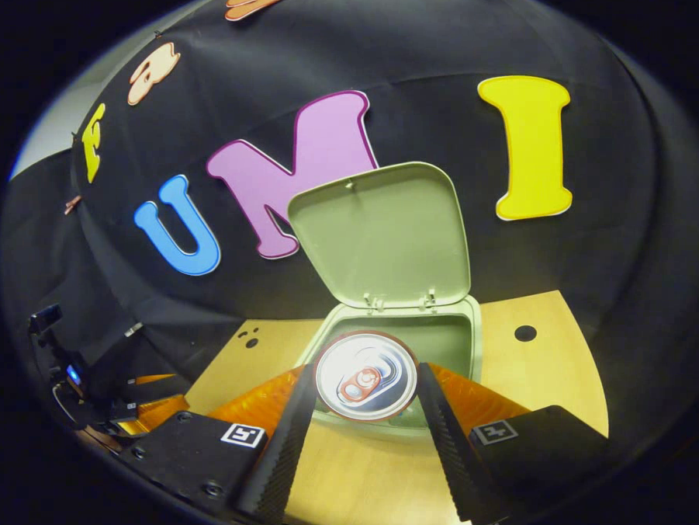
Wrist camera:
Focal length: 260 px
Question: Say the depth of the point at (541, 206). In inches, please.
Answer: About 12.9in.

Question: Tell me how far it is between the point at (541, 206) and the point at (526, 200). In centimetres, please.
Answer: The distance is about 3.6cm.

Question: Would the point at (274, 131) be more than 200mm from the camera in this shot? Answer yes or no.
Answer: Yes.

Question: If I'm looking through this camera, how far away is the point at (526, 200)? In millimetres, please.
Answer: Its depth is about 331mm.

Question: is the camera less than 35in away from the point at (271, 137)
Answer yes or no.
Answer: Yes.

